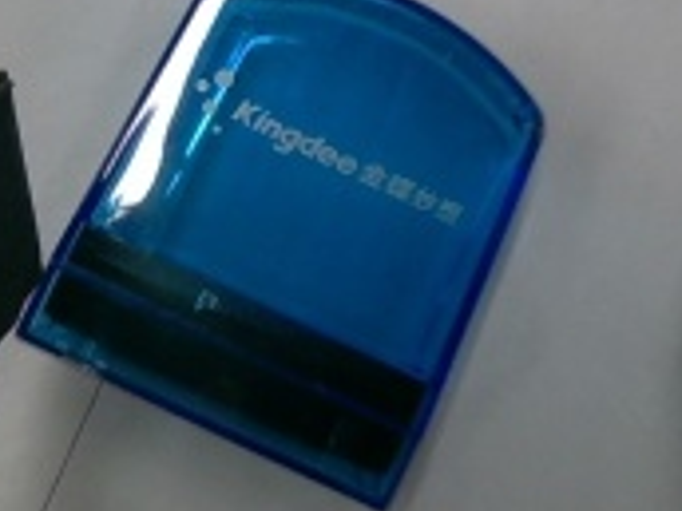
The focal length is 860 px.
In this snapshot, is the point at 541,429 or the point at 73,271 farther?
the point at 541,429

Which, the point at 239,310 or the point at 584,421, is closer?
the point at 239,310

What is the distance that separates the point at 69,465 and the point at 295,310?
0.045 m

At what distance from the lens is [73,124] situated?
0.410 feet

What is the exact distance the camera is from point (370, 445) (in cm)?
10.8

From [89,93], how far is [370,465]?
0.218ft

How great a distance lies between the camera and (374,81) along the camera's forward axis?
0.110m

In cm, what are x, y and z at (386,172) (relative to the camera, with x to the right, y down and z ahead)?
(0.6, -1.1, 10.9)

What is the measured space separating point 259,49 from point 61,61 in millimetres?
35

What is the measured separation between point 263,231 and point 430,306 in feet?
0.075

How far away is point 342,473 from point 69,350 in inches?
1.44

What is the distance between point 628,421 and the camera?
4.98 inches

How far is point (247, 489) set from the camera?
0.125 metres

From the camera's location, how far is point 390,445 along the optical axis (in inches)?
4.27

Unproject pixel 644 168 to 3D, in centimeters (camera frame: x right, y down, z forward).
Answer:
(4.5, -1.3, 12.7)

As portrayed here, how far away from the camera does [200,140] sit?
0.107 metres

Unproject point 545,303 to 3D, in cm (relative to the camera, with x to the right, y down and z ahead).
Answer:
(3.0, 0.7, 12.6)

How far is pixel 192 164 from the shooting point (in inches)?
4.21

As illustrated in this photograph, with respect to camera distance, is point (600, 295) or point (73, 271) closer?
point (73, 271)

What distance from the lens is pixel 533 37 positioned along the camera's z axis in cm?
12.6

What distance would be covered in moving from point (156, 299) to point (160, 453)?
30mm
